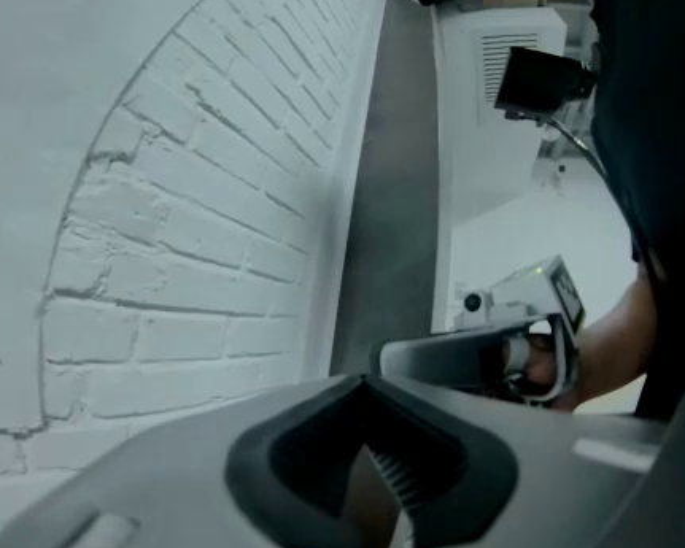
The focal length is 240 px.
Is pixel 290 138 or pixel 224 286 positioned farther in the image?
pixel 290 138

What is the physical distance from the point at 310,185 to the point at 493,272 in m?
3.307

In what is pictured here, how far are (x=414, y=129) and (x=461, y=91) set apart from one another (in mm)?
1562

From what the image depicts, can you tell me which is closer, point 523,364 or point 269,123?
point 523,364

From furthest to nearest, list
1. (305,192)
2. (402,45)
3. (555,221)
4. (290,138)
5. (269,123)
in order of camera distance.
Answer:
(555,221), (402,45), (305,192), (290,138), (269,123)

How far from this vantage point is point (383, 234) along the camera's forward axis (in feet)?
1.662

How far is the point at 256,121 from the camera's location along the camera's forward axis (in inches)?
12.67

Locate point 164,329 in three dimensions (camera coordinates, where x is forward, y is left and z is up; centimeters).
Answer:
(23.8, 20.4, -6.6)

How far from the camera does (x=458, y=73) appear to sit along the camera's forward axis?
1269 millimetres

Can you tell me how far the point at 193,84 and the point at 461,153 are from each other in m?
2.751

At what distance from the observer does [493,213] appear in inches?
123.99

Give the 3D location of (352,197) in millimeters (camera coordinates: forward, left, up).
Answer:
(557, -23, 184)

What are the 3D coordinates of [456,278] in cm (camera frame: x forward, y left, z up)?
(319.6, -161.6, -7.8)

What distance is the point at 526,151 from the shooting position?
1959 millimetres

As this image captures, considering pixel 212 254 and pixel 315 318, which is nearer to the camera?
pixel 212 254

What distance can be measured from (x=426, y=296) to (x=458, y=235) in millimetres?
3346

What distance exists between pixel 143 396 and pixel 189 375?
0.207 ft

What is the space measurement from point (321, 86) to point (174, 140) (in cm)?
38.0

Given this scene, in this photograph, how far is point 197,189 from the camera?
0.854ft

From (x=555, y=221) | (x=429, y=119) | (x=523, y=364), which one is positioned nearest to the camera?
(x=523, y=364)

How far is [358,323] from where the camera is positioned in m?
0.497

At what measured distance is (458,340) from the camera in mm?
124

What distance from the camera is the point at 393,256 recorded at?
1.599ft
